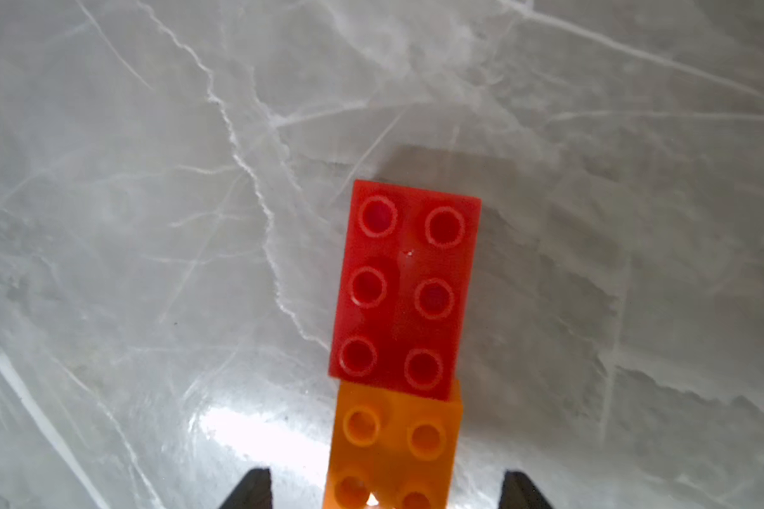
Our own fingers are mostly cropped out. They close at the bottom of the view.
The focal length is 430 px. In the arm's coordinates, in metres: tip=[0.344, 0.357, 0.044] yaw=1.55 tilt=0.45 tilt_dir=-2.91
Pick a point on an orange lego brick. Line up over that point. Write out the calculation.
Orange lego brick: at (395, 431)
Where the gripper would land: (394, 465)
Offset right in the image ~ 0.001 m
Offset up in the image ~ 0.008 m
Image right, in the arm's axes = (cos(yaw), sin(yaw)) = (cos(1.55), sin(1.55)) = (0.021, 1.000)
Image up, in the arm's axes = (-sin(yaw), cos(yaw)) = (-1.000, 0.021)
Move = offset right * image right + offset up * image up = 0.001 * (0.021, 1.000) + 0.008 * (-1.000, 0.021) = (-0.008, 0.001) m
Target = tip + move = (0.344, 0.357) + (-0.008, 0.001) = (0.336, 0.358) m
Distance to move = sqrt((-0.008)**2 + 0.001**2) = 0.008 m
Lined up already (within 0.02 m)? 0.008 < 0.02, so yes
